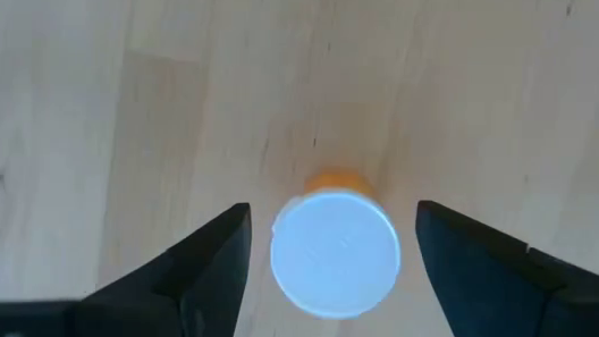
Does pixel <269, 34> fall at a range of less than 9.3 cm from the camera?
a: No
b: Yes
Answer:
a
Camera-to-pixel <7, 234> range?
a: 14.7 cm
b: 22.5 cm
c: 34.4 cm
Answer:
b
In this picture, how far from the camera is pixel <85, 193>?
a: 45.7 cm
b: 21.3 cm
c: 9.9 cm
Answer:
b
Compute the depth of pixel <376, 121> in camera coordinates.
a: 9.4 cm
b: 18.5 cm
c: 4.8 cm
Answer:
b
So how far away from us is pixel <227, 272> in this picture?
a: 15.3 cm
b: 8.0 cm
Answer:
b
